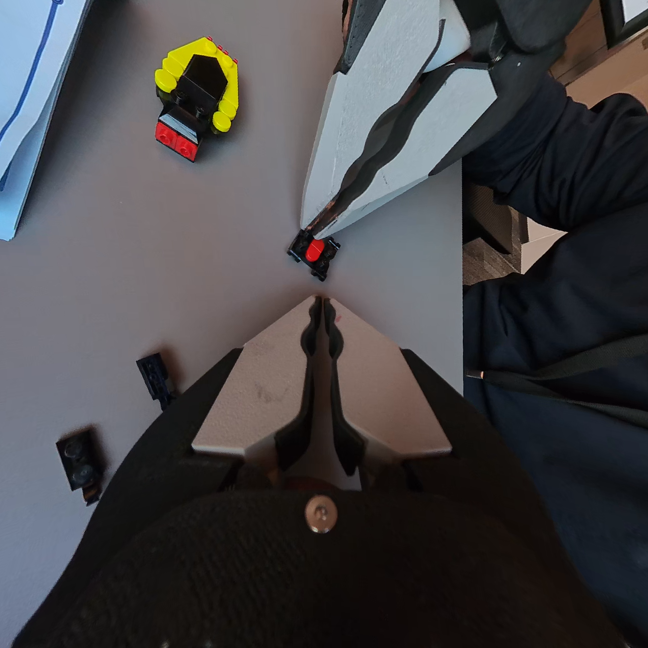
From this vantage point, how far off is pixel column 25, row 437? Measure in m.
0.084 m
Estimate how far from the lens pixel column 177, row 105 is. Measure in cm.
11.3 cm
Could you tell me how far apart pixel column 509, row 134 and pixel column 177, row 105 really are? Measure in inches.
13.0 in
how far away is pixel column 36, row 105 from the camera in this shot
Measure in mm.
87 mm
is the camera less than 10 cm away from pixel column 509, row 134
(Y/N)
N
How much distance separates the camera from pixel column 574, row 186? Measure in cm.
29.6 cm
